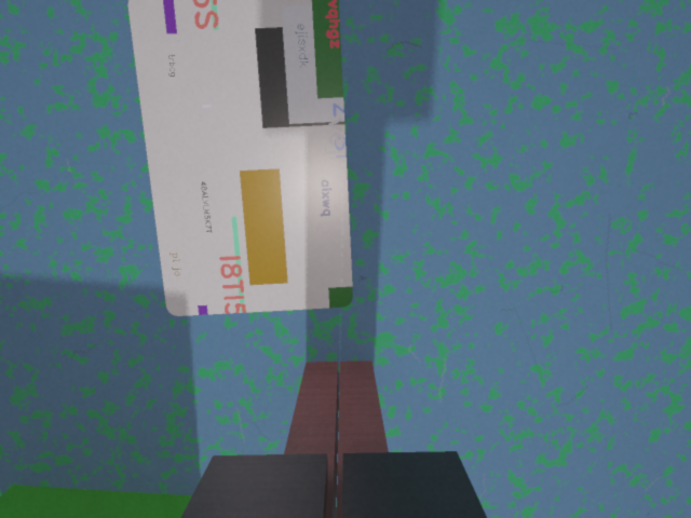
From the camera, how far is the card near (x=245, y=152) in centimeters?
=> 11 centimetres
Looking at this photo, what's the depth of the spot at pixel (x=166, y=441) in centimeters?
=> 13 centimetres
what is distance of the spot at pixel (x=476, y=309) to the camera
Answer in centimeters.
=> 12 centimetres
Between the spot at pixel (x=681, y=440) and the card near (x=245, y=152), what's the distance in centimeters?
=> 16 centimetres
Need depth of the spot at pixel (x=681, y=440) from the camera. Answer in centimeters.
=> 13 centimetres
